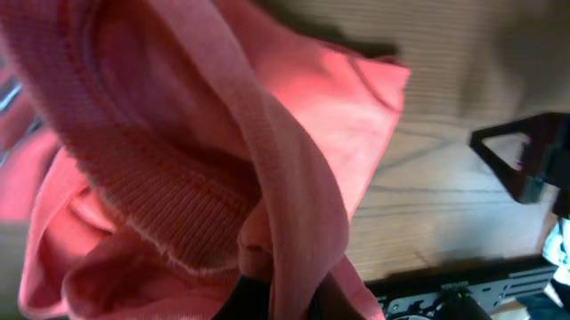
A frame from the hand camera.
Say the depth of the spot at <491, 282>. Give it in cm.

40.4

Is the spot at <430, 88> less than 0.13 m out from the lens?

no

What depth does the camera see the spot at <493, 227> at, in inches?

15.5

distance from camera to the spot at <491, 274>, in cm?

41.9

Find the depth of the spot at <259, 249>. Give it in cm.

7.8

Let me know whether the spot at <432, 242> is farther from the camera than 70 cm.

no

